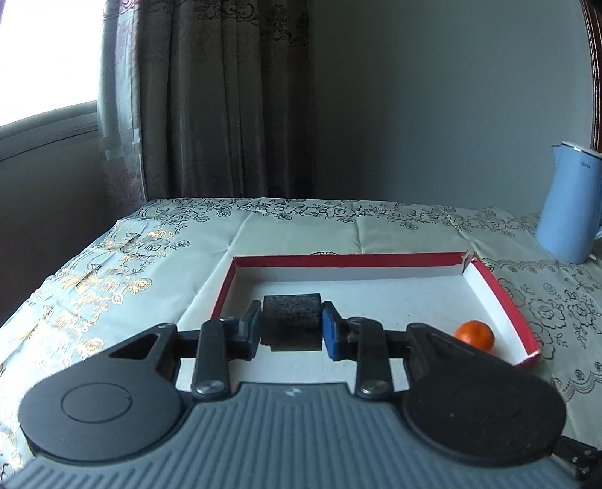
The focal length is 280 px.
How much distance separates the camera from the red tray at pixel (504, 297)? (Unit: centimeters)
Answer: Around 25.4cm.
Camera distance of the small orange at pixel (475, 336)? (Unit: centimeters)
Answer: Close to 20.7cm.
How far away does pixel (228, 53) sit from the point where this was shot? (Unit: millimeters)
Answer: Approximately 719mm.
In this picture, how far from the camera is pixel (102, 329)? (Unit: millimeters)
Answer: That's 257mm.
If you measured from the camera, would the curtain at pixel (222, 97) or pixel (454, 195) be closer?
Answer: Looks like the curtain at pixel (222, 97).
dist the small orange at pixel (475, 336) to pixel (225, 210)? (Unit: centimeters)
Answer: Best guess: 48.2cm.
